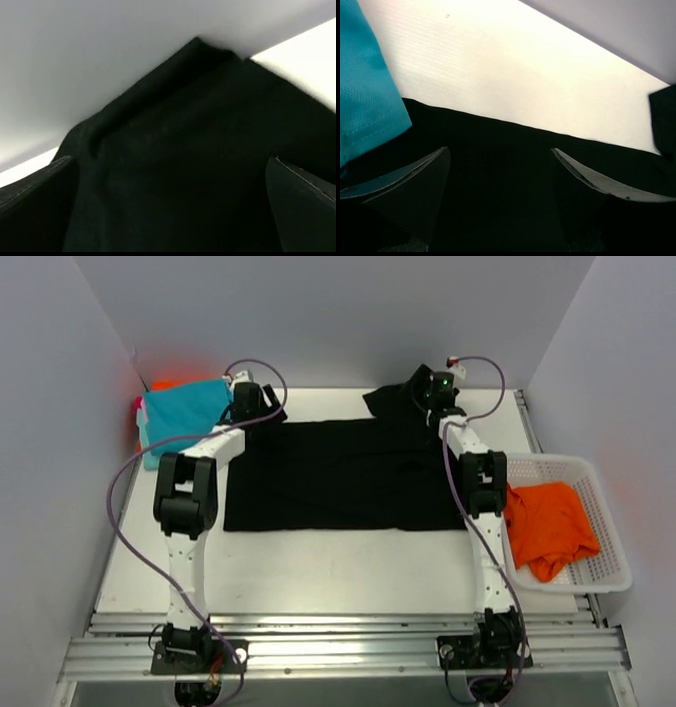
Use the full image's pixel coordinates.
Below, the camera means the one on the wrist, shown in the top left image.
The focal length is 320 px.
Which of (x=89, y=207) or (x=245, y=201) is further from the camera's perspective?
(x=89, y=207)

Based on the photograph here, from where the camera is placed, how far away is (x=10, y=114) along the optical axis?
8.45 inches

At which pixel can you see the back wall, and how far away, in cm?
[75, 4], 13.3 cm

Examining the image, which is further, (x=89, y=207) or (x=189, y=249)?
(x=89, y=207)

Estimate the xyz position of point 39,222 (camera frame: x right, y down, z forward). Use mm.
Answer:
(-43, 32, 108)

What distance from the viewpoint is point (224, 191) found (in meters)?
0.158

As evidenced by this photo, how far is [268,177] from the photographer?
0.463 ft

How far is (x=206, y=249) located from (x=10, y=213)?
97 millimetres

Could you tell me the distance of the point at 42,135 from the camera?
0.790ft

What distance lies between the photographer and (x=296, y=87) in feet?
0.486

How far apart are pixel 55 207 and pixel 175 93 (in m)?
0.092

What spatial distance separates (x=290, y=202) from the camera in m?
0.115

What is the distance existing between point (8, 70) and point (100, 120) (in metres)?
0.063

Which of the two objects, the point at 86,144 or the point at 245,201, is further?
the point at 86,144

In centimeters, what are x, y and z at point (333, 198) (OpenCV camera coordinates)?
(4.6, 2.0, 8.9)

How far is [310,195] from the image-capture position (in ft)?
0.322

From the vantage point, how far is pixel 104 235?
0.627 ft

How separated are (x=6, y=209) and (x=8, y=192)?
0.041 feet
